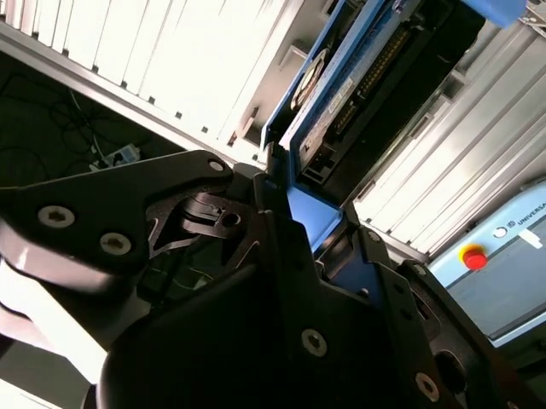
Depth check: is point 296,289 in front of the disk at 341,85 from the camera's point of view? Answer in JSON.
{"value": true}
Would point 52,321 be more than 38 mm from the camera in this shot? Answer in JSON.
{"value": true}
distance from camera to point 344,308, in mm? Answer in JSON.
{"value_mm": 88}
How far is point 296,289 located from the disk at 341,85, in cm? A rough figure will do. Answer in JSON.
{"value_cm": 9}
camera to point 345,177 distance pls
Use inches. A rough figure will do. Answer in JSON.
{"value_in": 5}
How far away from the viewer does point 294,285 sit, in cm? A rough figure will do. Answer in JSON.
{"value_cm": 8}
